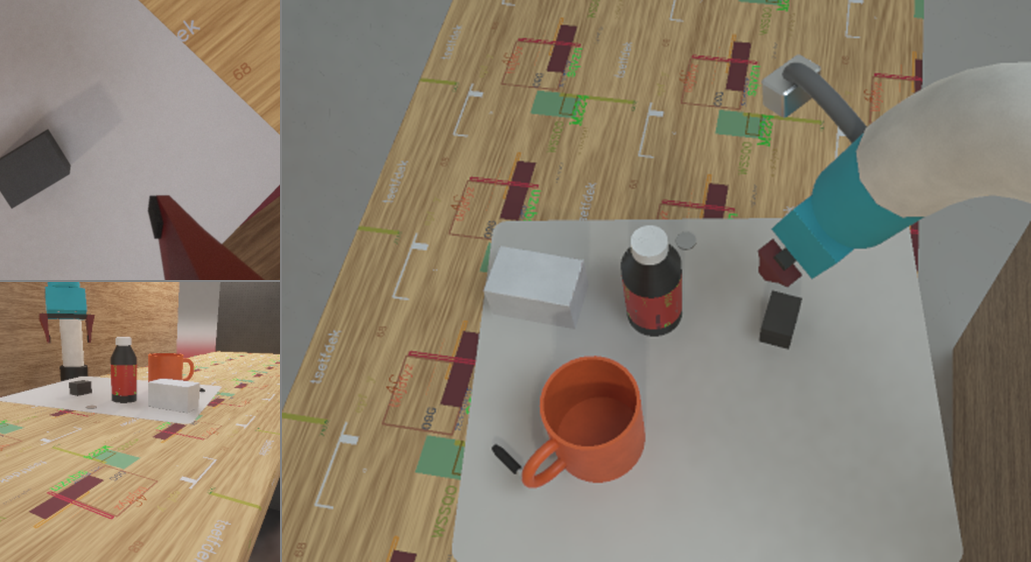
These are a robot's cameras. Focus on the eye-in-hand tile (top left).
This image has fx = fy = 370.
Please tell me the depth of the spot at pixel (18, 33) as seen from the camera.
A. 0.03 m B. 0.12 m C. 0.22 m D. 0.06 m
C
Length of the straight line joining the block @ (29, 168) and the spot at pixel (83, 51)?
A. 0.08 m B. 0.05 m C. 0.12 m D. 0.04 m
A
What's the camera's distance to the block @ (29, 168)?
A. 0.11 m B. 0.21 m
B
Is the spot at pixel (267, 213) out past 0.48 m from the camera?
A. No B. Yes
B
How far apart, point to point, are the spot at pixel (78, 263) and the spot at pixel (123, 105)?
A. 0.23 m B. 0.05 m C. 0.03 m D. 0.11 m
D
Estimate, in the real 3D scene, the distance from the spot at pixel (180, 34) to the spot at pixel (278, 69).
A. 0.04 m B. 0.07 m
B
